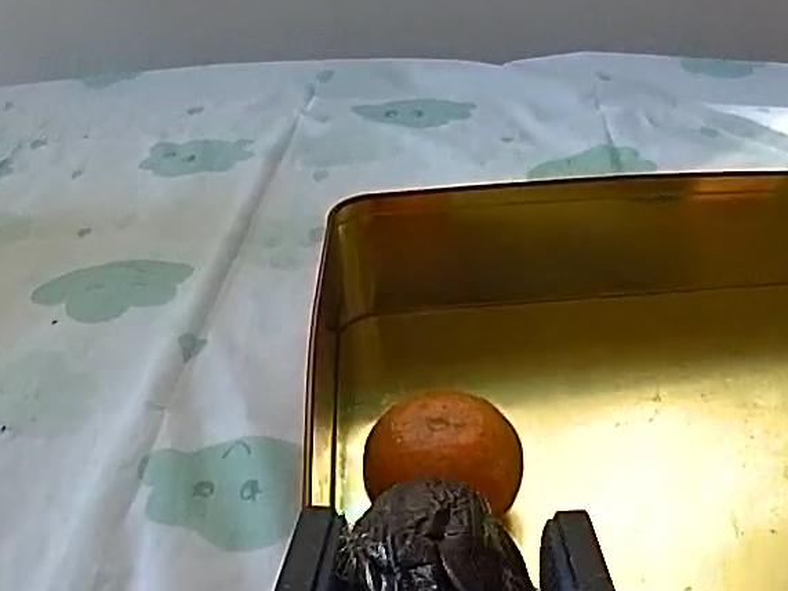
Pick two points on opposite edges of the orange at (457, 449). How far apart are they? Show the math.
Real size ~ 3.9 cm
Edges: (367, 438), (521, 458)
Size in pixels = sqrt((521 - 367)**2 + (458 - 438)**2) = 155 px
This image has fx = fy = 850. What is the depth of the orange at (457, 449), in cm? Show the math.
Depth = focal length * real size / size in pixels = 850 * 3.9 / 155 = 21.4 cm
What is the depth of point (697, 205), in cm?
28.9
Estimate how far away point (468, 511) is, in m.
0.108
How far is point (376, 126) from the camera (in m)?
0.452
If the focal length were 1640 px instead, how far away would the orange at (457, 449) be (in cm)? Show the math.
Depth = focal length * real size / size in pixels = 1640 * 3.9 / 155 = 41.3 cm
